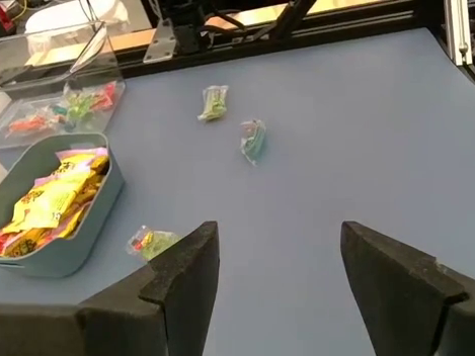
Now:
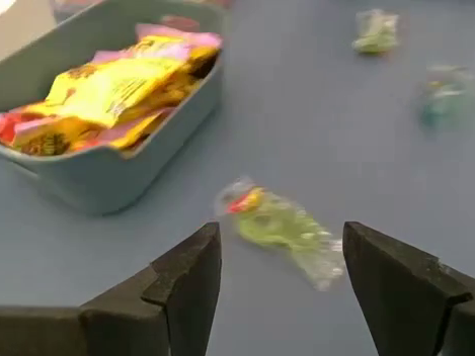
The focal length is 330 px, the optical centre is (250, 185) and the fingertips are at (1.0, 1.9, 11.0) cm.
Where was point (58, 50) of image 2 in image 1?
[11, 187]
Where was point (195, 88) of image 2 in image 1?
[102, 183]
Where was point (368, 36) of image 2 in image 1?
[206, 110]
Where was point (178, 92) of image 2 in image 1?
[92, 190]
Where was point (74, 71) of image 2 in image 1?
[25, 198]
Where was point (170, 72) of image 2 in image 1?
[82, 182]
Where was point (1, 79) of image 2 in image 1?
out of view
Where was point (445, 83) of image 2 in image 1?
[253, 129]
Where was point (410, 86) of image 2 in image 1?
[238, 136]
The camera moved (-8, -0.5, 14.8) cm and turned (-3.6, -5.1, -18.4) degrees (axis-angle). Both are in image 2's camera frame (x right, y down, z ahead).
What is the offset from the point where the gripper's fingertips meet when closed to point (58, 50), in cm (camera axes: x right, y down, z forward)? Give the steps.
Same point in image 1: (11, 187)
Lens distortion: small
With the camera's turn undone = (11, 187) rotated by (3.6, 5.1, 18.4) degrees = (65, 100)
Parallax in y = 100 − 50 = 50 px
Pixels from centre = 100 − 185 = -85 px
Depth = (focal length × move down − pixels from centre × move ahead) / parallax = (330 × (-0.5) − (-85) × 14.8) / 50 = (-165 − (-1258)) / 50 = 1093 / 50 = 21.9 cm
Right of the camera ≈ -12.9 cm
Down from the camera ≈ -9.2 cm
Offset = (right, down, depth) − fingertips = (-12.9, -9.2, 21.9) − (1.0, 1.9, 11.0) = (-13.9, -11.1, 10.9) cm
Would the fingertips close on that exact spot? no
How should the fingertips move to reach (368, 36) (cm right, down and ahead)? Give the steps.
Same point in image 1: (206, 110)
Lens distortion: small
With the camera's turn undone = (206, 110) rotated by (3.6, 5.1, 18.4) degrees = (264, 83)
Parallax in x = 264 − 368 = -104 px
Pixels from centre = 264 − 250 = 14 px
Depth = (focal length × move right − pixels from centre × move ahead) / parallax = (330 × (-8) − 14 × 14.8) / (-104) = (-2640 − 207.2) / (-104) = -2847.2 / (-104) = 27.4 cm
Right of the camera ≈ 9.9 cm
Down from the camera ≈ -12.5 cm
Offset = (right, down, depth) − fingertips = (9.9, -12.5, 27.4) − (1.0, 1.9, 11.0) = (8.9, -14.4, 16.4) cm
Would the fingertips close on that exact spot? no
